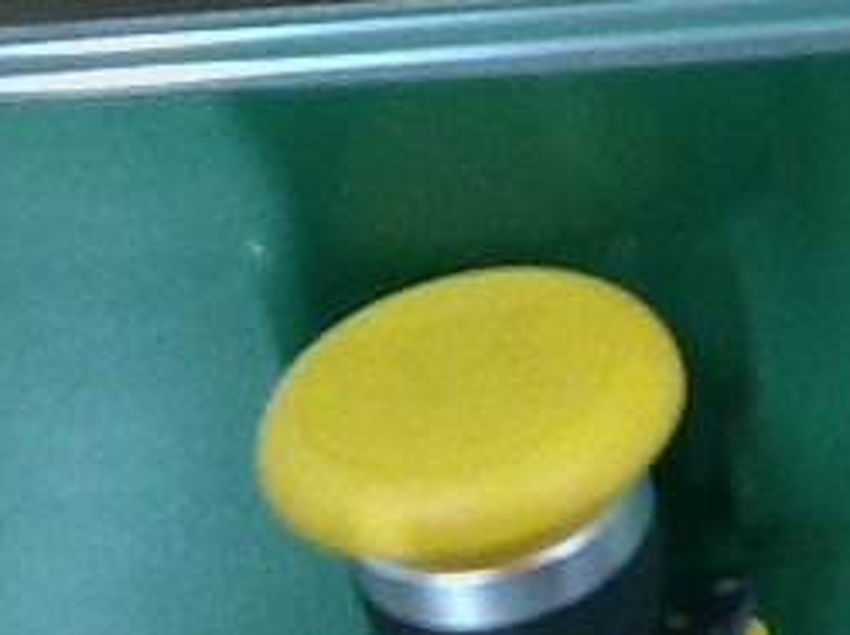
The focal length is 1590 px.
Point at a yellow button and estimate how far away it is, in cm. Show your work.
Location: (483, 407)
Edges: (282, 514), (661, 324)
Span in pixels = √((661 - 282)² + (514 - 324)²) = 424 px
Real span ≈ 4.1 cm
Depth = focal length · real span / span in pixels = 1590 · 4.1 / 424 = 15.4 cm
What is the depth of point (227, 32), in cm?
16.3
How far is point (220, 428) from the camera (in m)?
0.170
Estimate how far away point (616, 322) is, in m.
0.155
